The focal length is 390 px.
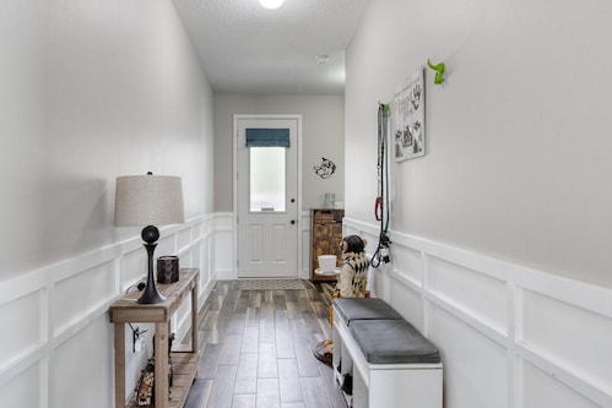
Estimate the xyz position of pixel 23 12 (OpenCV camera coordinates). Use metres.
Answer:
(-0.83, -0.56, 1.07)

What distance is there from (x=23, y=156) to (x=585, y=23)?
1.54 meters

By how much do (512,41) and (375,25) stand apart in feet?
5.81

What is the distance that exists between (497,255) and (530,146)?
1.28 ft

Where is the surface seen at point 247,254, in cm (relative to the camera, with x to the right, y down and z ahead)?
(-88, 74, 567)

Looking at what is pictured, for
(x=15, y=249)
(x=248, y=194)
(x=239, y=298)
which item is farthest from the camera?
(x=248, y=194)

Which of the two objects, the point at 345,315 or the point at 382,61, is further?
the point at 382,61

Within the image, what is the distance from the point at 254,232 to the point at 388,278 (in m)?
3.37

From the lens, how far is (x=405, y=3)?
2.25 metres

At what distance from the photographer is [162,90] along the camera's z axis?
8.77ft

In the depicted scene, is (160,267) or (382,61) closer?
(160,267)

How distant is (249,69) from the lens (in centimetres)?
455

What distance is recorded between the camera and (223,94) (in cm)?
561

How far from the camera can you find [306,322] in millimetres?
3771

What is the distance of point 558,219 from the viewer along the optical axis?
1093 mm

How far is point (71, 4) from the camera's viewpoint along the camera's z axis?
1366 millimetres

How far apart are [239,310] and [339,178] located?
2.59 metres

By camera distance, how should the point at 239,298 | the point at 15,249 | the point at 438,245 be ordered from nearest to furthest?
the point at 15,249, the point at 438,245, the point at 239,298

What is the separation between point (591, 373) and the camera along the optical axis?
1005 mm

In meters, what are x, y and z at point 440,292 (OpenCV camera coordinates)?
(0.61, 0.40, 1.83)

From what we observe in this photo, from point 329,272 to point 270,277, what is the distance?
2.25m

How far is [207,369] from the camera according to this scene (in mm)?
2732

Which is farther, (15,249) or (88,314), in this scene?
(88,314)
